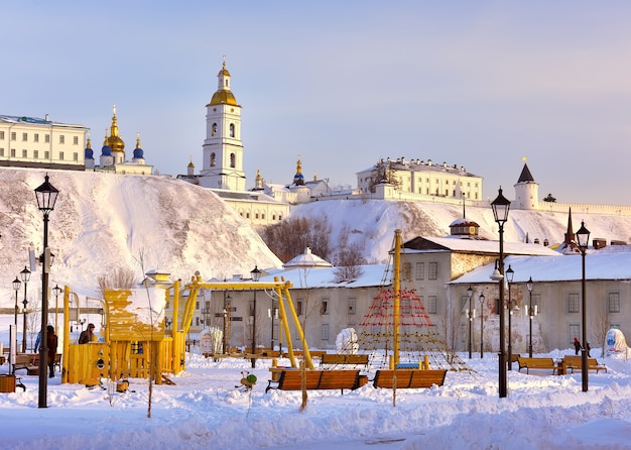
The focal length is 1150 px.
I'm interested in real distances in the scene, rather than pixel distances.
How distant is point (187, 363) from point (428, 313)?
26.0 meters

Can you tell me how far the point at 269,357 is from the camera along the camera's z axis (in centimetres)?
4059

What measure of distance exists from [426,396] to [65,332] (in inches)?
341

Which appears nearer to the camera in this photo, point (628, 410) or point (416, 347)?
point (628, 410)

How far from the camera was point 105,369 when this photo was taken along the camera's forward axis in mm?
26969

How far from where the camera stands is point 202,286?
30.8m

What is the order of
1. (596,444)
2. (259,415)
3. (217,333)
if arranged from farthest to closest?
(217,333), (259,415), (596,444)

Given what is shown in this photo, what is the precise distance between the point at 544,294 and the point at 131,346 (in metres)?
33.7

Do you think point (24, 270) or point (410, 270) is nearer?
point (24, 270)

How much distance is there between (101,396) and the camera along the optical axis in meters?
23.1

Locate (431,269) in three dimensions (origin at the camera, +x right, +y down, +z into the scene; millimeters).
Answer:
(6491, 2501, 63875)

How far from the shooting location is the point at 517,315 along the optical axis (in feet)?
192

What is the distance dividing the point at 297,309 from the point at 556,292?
1753 centimetres

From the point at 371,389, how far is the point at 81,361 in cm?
702

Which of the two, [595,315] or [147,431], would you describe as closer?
[147,431]

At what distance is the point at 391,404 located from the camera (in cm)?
2227

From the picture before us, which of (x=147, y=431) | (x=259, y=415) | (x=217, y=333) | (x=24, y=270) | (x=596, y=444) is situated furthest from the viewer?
(x=217, y=333)

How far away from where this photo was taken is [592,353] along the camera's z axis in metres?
50.8

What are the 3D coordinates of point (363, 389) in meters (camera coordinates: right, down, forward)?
(1.03, 3.54, 24.62)

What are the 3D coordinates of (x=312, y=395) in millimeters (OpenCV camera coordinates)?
(-53, 3554, 23969)

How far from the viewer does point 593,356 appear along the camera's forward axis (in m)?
48.7

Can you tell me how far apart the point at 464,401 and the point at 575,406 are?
2559 mm

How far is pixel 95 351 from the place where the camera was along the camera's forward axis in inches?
1054
